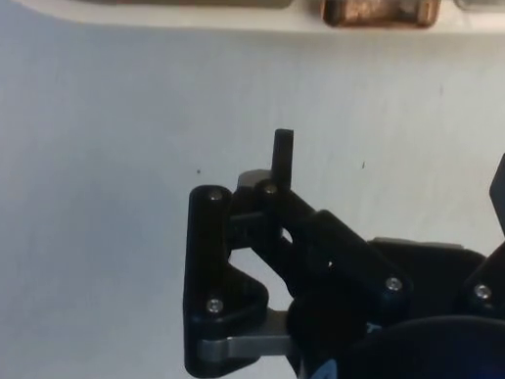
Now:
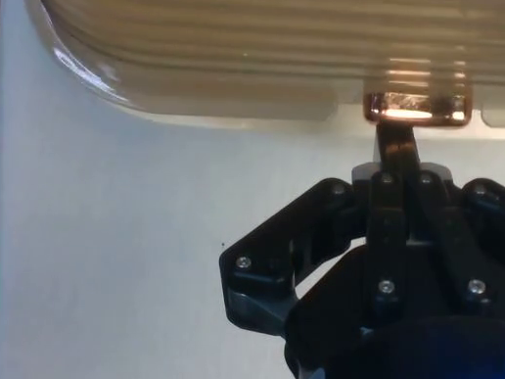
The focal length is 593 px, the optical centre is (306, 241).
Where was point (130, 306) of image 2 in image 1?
[100, 244]
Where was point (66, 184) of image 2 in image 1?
[8, 105]
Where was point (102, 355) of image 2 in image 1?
[75, 299]
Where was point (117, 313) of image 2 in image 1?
[86, 253]
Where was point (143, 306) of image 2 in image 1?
[114, 244]
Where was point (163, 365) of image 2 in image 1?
[144, 308]
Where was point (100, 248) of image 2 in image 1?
[57, 179]
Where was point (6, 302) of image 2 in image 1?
out of view
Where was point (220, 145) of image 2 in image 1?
[186, 51]
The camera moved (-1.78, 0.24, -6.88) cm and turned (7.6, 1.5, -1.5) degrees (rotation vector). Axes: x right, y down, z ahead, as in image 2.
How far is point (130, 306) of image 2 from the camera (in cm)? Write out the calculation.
Match in image 1: (100, 244)
Lens distortion: small
Corrected for the turn = (100, 244) rotated by (-7.6, -1.5, 1.5) degrees = (79, 318)
Shift in x = 79 - 130 = -51 px
Pixels from centre = 79 - 306 = -227 px
Depth = (focal length × move right - pixels from centre × move ahead) / shift = (593 × (-1.78) - (-227) × (-6.88)) / (-51) = (-1055.54 - 1561.76) / (-51) = -2617.3 / (-51) = 51.3 cm
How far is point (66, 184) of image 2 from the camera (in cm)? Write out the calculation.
Match in image 1: (8, 105)
Lens distortion: small
Corrected for the turn = (8, 105) rotated by (-7.6, -1.5, 1.5) degrees = (-2, 177)
Shift in x = -2 - 66 = -68 px
Pixels from centre = -2 - 306 = -308 px
Depth = (focal length × move right - pixels from centre × move ahead) / shift = (593 × (-1.78) - (-308) × (-6.88)) / (-68) = (-1055.54 - 2119.04) / (-68) = -3174.58 / (-68) = 46.7 cm
